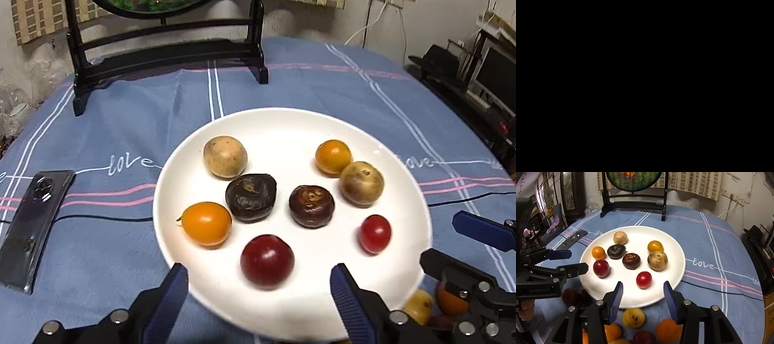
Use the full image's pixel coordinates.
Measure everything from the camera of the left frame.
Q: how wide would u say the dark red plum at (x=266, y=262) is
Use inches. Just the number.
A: 1.5
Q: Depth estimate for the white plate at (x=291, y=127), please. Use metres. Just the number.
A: 0.295
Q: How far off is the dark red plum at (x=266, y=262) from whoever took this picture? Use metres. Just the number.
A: 0.167
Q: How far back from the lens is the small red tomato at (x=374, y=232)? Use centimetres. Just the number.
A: 19.3
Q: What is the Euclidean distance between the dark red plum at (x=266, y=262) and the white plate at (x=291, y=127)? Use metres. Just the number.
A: 0.185
